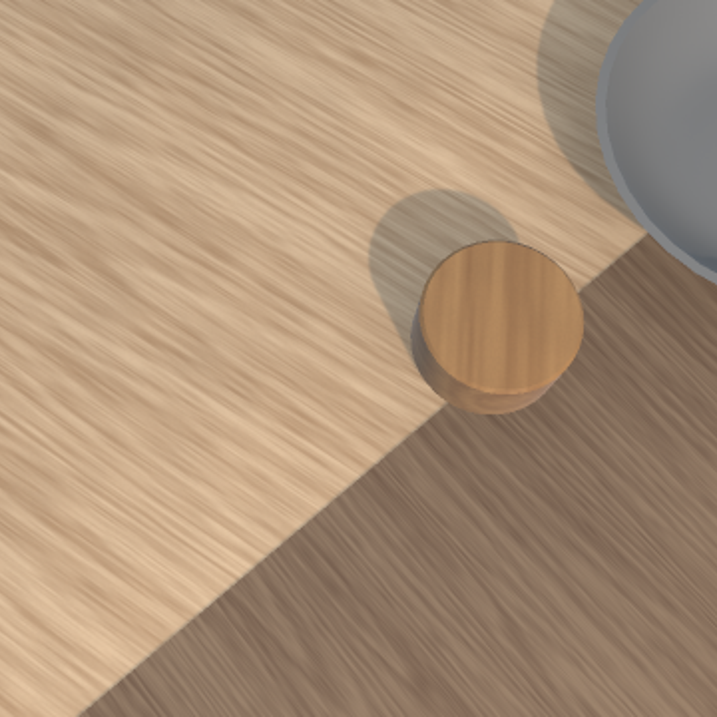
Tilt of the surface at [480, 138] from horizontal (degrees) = 0
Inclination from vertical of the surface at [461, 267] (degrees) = 90
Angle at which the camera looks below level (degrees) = 72
